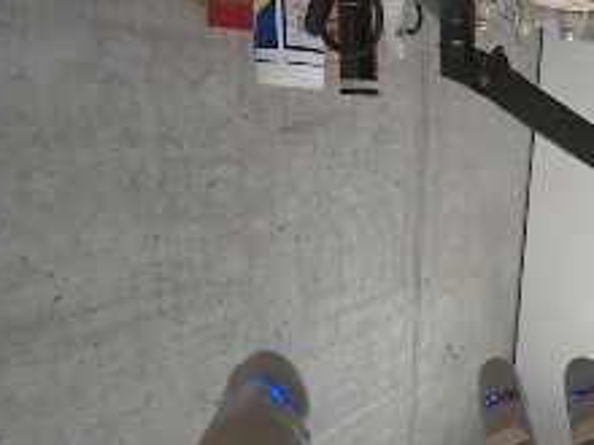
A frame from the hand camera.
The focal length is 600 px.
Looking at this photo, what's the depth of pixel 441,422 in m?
approx. 1.98 m
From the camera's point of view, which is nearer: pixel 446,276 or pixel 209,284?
pixel 209,284
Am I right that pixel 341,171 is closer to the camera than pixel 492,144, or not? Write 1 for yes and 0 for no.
1
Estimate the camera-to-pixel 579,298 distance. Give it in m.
approx. 2.12 m
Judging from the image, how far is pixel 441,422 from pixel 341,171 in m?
approx. 0.96 m
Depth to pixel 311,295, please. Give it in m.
approx. 1.45 m
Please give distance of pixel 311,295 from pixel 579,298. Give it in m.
approx. 1.23 m
